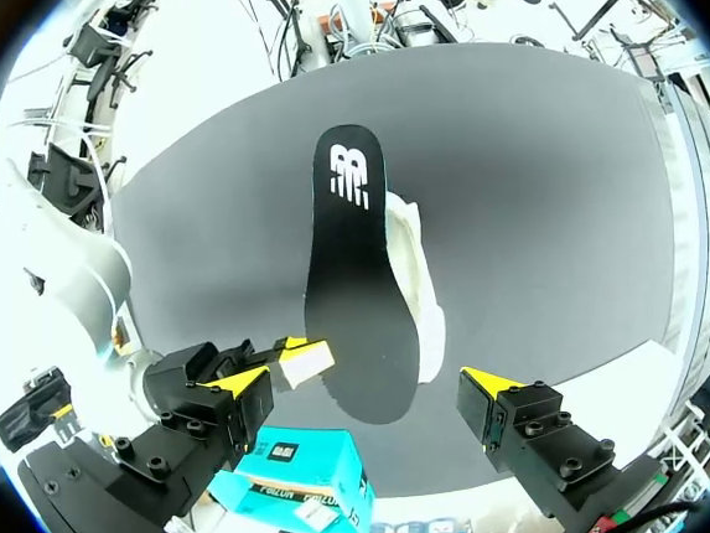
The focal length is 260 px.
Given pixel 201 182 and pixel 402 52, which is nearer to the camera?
pixel 402 52

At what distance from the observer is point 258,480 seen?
56.3 centimetres

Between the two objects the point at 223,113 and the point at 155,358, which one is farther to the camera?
the point at 223,113

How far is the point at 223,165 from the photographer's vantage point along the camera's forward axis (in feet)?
1.409

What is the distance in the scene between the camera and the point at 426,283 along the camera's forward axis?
0.310 m

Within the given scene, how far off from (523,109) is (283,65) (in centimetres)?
88.0

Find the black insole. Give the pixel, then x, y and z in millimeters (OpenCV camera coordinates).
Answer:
[351, 280], at (-3, 11, 198)

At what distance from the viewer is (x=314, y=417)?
18.77 inches

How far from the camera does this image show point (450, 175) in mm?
365

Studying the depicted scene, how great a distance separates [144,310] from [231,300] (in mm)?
348

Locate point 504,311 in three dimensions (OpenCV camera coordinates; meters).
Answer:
(0.247, 0.074, 0.378)

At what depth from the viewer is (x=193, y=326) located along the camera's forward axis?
1.646 feet

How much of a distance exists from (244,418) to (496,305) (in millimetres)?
405

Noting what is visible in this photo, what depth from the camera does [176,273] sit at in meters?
0.490

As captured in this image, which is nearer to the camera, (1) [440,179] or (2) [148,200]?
(1) [440,179]

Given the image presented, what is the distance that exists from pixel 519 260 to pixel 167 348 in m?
0.814

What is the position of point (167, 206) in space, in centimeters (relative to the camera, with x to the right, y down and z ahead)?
(-42.4, -13.8, 47.0)

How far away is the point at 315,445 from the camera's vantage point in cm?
42.9
